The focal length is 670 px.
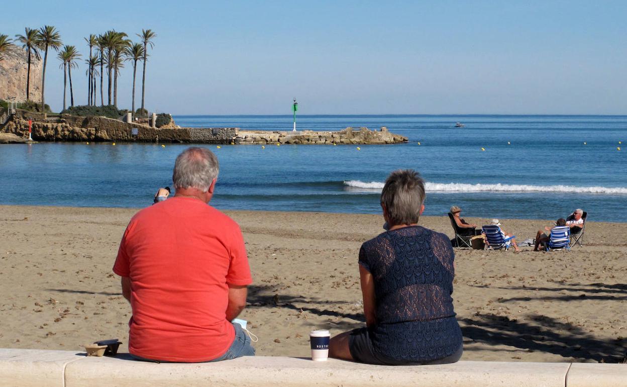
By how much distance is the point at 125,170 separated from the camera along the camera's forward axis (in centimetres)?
4534

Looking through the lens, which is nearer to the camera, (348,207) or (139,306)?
(139,306)

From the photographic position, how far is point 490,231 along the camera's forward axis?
1391 centimetres

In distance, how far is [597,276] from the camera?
9539 millimetres

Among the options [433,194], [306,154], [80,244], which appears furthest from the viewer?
[306,154]

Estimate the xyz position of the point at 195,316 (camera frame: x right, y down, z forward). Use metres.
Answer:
(-0.57, 0.60, 3.26)

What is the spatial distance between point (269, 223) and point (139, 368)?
707 inches

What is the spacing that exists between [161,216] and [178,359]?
70 centimetres

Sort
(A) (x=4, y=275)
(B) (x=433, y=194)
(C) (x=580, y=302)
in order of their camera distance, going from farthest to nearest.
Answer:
(B) (x=433, y=194), (A) (x=4, y=275), (C) (x=580, y=302)

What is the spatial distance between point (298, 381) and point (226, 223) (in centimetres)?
82

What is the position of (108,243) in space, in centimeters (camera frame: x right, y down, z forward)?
(-417, 101, 1369)

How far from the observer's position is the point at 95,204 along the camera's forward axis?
28.1m

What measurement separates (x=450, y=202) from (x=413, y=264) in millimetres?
25585

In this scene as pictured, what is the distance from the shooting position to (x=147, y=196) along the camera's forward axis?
3130 centimetres

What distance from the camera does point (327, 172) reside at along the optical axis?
45.0 meters

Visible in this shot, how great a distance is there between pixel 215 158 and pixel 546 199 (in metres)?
28.4

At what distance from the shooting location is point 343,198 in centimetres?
3002

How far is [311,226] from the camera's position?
20.3 m

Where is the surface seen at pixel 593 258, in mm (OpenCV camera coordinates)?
(4837, 1126, 11656)

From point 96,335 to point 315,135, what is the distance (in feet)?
238

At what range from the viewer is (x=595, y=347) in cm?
608

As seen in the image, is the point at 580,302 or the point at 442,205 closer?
the point at 580,302
